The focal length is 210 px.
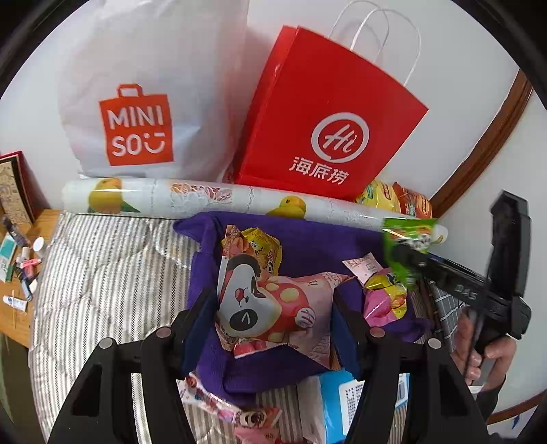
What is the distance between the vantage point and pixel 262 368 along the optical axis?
0.18 metres

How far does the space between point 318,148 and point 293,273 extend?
0.18 m

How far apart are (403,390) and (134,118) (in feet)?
1.47

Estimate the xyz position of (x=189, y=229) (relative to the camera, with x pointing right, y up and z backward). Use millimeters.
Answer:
(-104, 11, -259)

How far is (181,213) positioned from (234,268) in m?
0.18

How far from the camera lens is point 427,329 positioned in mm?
268

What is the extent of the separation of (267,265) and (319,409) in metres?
0.18

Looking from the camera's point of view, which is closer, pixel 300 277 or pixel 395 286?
pixel 300 277

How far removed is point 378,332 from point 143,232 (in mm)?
284

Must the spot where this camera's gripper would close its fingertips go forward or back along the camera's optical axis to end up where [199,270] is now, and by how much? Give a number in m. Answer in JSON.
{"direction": "forward", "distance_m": 0.080}

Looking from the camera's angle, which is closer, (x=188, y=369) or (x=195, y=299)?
(x=188, y=369)

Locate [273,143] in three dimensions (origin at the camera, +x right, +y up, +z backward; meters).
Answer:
(0.004, 0.122, -0.256)

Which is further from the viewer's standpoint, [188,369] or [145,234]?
[145,234]

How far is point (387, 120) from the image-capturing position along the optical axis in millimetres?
223

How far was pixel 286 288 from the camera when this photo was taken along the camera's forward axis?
107 millimetres

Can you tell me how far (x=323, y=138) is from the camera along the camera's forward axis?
0.25m

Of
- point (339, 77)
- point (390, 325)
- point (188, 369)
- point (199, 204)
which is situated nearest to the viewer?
point (188, 369)

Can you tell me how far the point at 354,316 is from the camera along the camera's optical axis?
0.283 ft

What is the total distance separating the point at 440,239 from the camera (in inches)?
18.14

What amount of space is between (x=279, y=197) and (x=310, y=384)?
8.98 inches

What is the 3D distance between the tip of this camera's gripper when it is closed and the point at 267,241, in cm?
11.6

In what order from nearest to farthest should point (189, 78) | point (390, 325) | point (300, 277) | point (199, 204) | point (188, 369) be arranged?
point (188, 369) < point (300, 277) < point (189, 78) < point (199, 204) < point (390, 325)

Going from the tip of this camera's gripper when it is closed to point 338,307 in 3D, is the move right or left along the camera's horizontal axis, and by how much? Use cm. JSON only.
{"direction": "right", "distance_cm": 3.4}

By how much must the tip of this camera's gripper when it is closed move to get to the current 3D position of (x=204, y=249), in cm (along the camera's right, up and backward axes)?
(-7.3, 2.2, -9.7)

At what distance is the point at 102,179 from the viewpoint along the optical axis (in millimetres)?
198

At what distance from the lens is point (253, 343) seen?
205mm

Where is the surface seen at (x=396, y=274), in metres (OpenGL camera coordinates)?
(0.144, -0.042, -0.205)
